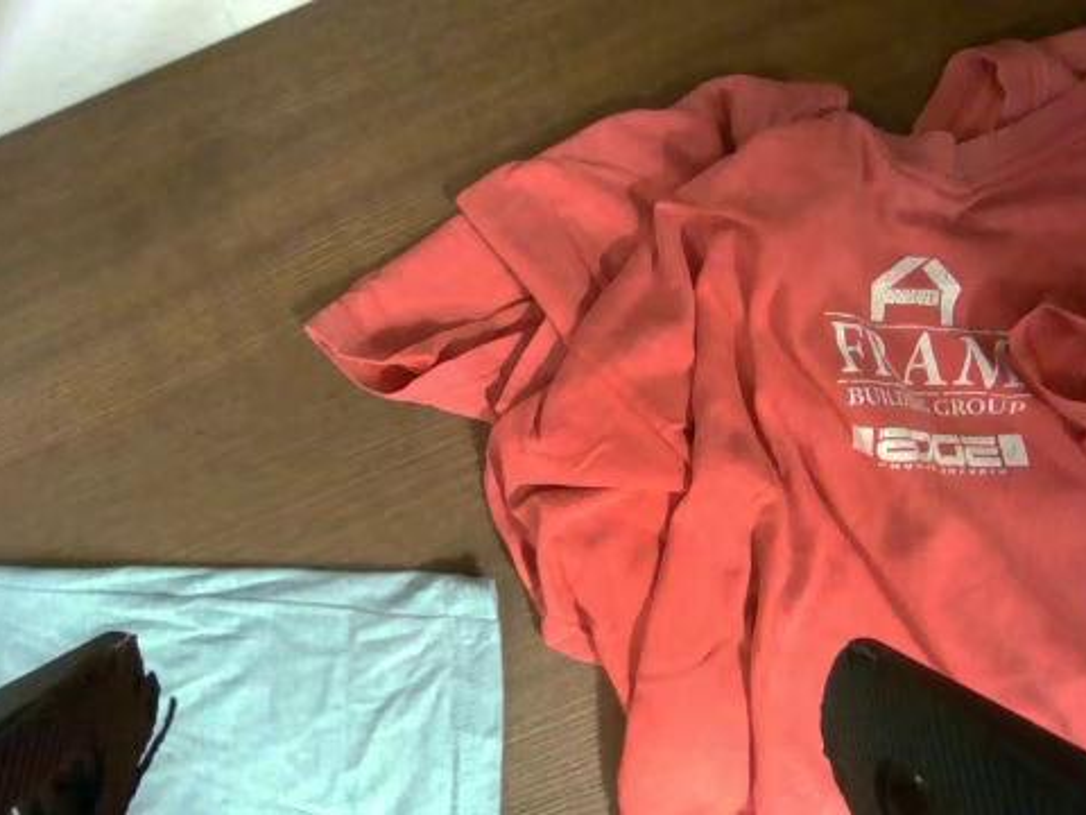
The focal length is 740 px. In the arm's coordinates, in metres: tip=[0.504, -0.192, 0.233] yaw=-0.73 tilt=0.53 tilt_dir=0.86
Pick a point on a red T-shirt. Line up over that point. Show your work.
Red T-shirt: pixel (822, 340)
Where the gripper would land: (495, 536)
Offset right in the image ≈ 0.136 m
Offset up in the image ≈ 0.083 m
Image right, in the arm's axes = (cos(yaw), sin(yaw)) = (cos(-0.73), sin(-0.73)) = (0.745, -0.667)
Image up, in the arm's axes = (-sin(yaw), cos(yaw)) = (0.667, 0.745)
Move = offset right × image right + offset up × image up = 0.136 × (0.745, -0.667) + 0.083 × (0.667, 0.745) = (0.157, -0.029) m
New position = tip + move = (0.504, -0.192) + (0.157, -0.029) = (0.661, -0.221) m
Length of the move = √(0.157² + (-0.029)²) = 0.160 m
Lined up before moving (within 0.02 m)? 0.160 ≥ 0.02, so no
